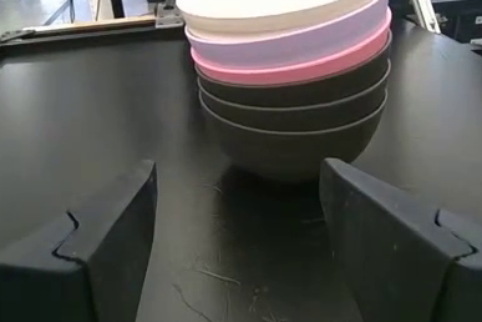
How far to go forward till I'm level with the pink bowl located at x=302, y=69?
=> Something like 14.7 cm.
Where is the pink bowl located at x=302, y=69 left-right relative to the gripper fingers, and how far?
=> 5.0 cm right, approximately.
